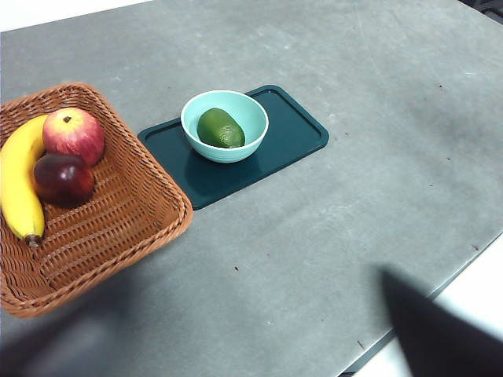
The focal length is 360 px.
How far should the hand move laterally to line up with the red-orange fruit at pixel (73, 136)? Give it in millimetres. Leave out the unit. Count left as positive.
221
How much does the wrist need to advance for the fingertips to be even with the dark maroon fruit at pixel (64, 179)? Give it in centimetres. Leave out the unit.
27.3
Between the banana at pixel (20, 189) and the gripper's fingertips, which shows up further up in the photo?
The banana at pixel (20, 189)
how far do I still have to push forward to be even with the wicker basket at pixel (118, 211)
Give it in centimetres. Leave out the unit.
30.2
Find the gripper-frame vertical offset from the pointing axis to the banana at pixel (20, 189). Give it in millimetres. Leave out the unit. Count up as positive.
-71
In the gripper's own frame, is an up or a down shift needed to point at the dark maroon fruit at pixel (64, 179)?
down
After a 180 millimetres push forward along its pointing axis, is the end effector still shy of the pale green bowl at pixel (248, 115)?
Yep
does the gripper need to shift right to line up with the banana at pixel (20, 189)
Nope
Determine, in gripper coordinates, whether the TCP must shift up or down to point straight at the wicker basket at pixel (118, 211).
down
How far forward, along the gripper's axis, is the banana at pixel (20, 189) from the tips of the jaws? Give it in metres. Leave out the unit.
0.272
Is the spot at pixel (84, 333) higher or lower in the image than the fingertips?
Lower
